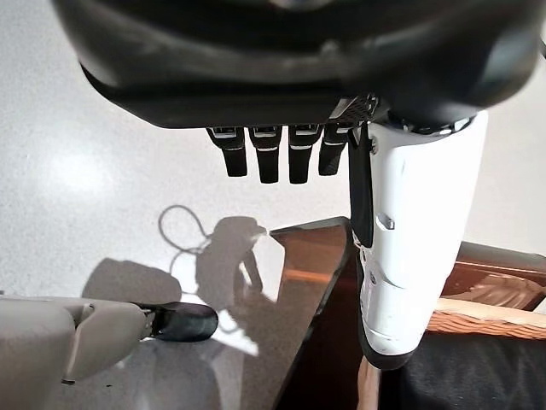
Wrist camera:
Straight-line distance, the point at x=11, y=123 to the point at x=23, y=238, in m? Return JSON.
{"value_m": 0.228}
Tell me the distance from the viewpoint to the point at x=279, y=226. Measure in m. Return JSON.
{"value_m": 0.608}
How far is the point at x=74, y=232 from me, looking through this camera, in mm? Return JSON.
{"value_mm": 496}
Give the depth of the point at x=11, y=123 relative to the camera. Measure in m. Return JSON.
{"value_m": 0.520}
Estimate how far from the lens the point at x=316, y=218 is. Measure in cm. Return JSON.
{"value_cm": 64.0}
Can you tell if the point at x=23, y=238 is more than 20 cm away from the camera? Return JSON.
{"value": true}
